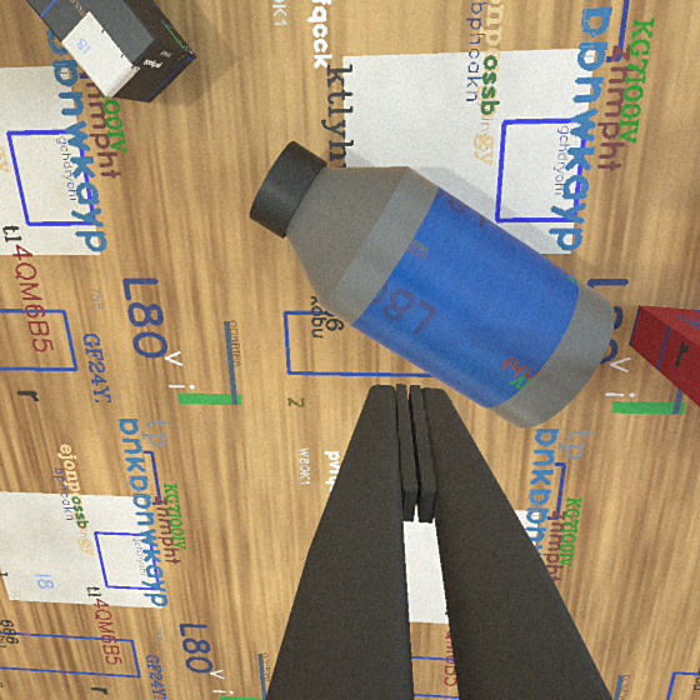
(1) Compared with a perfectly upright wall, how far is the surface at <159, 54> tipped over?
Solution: 0°
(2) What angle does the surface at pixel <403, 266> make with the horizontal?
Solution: 8°
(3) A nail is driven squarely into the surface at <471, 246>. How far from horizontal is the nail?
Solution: 47°
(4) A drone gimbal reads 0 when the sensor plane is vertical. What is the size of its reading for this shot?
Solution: 69°
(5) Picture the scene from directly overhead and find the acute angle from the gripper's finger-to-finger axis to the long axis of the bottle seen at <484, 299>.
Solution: 29°
